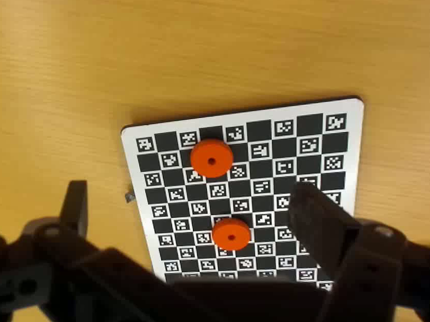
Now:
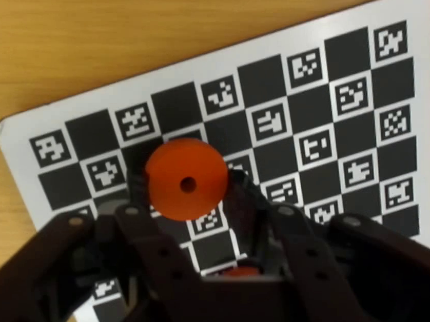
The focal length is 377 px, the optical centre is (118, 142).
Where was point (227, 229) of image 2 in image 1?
[228, 198]
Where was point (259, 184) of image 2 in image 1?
[250, 179]
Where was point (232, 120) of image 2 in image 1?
[240, 146]
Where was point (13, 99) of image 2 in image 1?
[130, 116]
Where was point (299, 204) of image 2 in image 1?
[271, 193]
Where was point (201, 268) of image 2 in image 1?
[211, 213]
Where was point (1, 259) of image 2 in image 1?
[109, 187]
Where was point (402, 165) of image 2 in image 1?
[335, 185]
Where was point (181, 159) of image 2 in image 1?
[206, 163]
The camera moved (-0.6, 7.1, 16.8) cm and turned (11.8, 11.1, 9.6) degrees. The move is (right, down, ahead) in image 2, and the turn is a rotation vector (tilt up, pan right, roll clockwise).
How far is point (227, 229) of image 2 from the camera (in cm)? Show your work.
Match in image 1: (228, 198)
Lens distortion: small
With the camera's turn undone = (228, 198) rotated by (-11.8, -11.1, -9.6) degrees = (170, 263)
Shift in x = 170 - 227 = -57 px
Pixels from centre = 170 - 118 = 52 px
Depth = (focal length * move right - pixels from centre * move ahead) / shift = (377 * (-0.6) - 52 * 16.8) / (-57) = (-226.2 - 873.6) / (-57) = -1099.8 / (-57) = 19.3 cm
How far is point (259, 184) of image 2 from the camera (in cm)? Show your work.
Match in image 1: (250, 179)
Lens distortion: small
With the camera's turn undone = (250, 179) rotated by (-11.8, -11.1, -9.6) degrees = (186, 239)
Shift in x = 186 - 259 = -73 px
Pixels from centre = 186 - 118 = 68 px
Depth = (focal length * move right - pixels from centre * move ahead) / shift = (377 * (-0.6) - 68 * 16.8) / (-73) = (-226.2 - 1142.4) / (-73) = -1368.6 / (-73) = 18.7 cm
